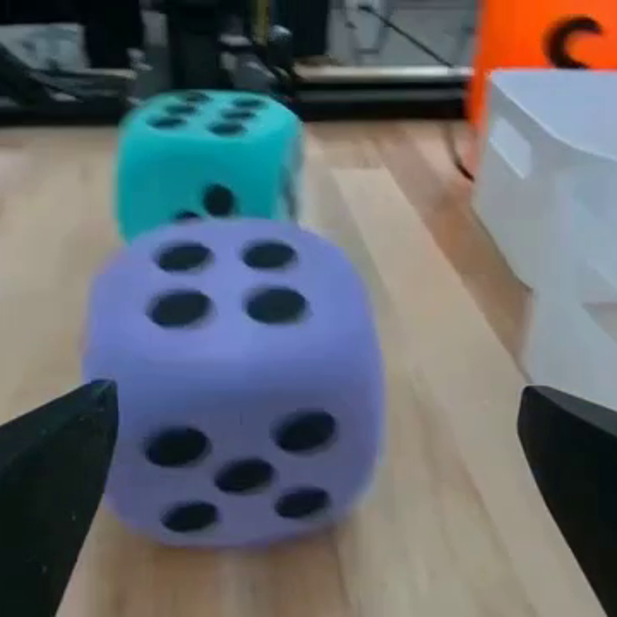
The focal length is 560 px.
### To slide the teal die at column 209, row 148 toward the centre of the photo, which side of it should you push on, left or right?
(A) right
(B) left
(B)

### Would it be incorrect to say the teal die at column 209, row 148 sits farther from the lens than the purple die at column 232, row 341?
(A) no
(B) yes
(A)

